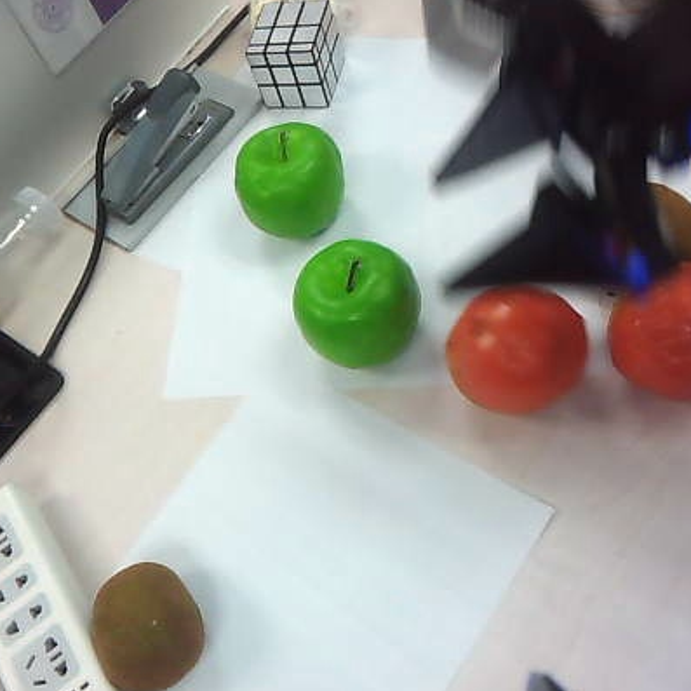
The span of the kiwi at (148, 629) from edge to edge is 2.4 in.
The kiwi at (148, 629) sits 17.0 in from the camera.
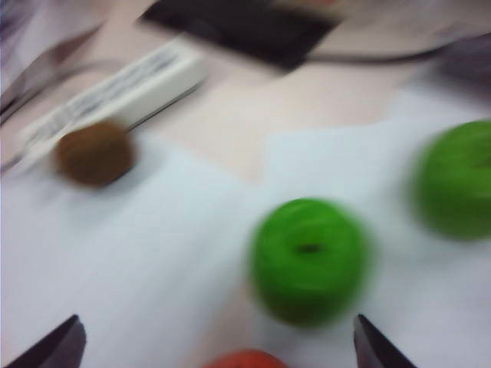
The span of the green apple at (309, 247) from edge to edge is 2.6 in.
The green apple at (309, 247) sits 7.9 in from the camera.
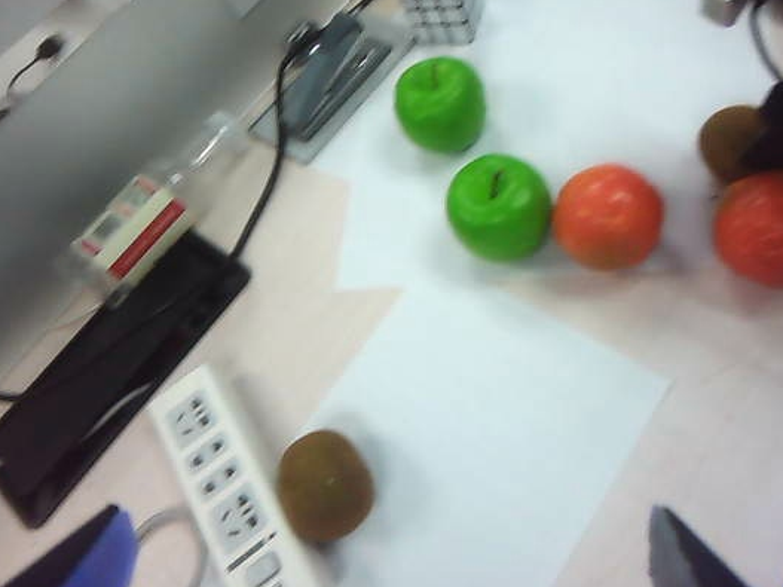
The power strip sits 19.2 in from the camera.
